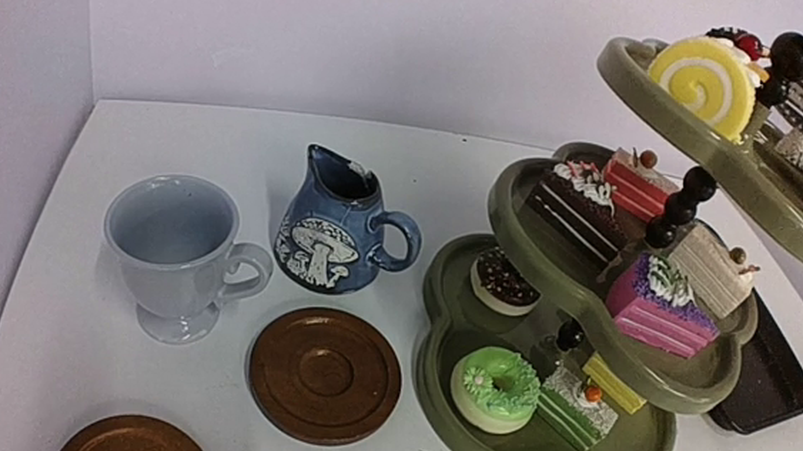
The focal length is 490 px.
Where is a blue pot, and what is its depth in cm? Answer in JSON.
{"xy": [330, 250], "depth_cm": 37.3}
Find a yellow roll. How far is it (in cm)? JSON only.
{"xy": [701, 72], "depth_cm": 20.1}
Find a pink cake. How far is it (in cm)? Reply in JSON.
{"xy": [653, 308], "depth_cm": 24.2}
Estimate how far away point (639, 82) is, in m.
0.201
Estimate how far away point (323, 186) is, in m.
0.360
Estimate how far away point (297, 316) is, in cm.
36.3
